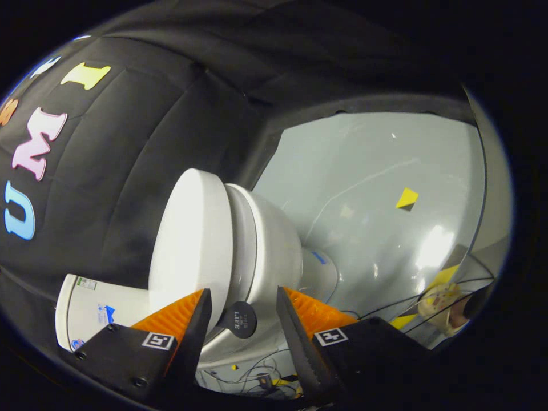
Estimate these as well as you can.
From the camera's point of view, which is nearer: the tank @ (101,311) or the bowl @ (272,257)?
The bowl
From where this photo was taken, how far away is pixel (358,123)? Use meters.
0.507 meters
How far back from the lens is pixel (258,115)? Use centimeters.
88.2 centimeters
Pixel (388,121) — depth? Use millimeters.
422 millimeters
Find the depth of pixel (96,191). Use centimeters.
50.9 centimeters
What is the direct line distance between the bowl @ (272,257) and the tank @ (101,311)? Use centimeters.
46.9 centimeters
